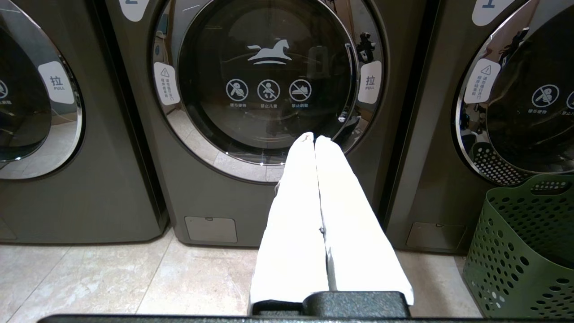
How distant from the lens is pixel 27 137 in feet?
2.510

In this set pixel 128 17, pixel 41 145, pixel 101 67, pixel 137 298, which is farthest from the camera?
pixel 137 298

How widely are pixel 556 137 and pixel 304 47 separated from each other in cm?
64.7

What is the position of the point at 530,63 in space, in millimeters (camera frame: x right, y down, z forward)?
(516, -214, 620)

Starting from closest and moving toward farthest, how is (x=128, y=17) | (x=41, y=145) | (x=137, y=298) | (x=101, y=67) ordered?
(x=128, y=17), (x=101, y=67), (x=41, y=145), (x=137, y=298)

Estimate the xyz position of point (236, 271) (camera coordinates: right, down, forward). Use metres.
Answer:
(-0.158, 0.335, 0.922)

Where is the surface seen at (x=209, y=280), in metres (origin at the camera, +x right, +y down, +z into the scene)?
(-0.235, 0.354, 0.893)

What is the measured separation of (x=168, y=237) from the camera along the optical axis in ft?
3.365

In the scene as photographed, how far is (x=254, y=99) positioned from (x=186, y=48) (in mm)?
182

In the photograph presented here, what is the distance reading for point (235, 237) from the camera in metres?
0.948

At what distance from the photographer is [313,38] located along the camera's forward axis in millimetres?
629

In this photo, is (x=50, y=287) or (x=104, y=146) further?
(x=50, y=287)

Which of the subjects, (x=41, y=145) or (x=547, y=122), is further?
(x=41, y=145)

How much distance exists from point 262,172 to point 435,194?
1.598ft

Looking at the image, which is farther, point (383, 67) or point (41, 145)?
point (41, 145)

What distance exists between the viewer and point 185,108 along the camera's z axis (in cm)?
70.1

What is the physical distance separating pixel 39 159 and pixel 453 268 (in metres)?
1.246

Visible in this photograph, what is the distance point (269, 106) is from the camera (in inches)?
28.06

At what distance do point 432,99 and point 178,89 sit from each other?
0.592 meters

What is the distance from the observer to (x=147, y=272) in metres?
0.909

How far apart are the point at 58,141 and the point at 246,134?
488mm

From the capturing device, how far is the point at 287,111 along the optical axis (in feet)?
2.361

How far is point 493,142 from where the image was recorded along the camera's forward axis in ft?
2.351
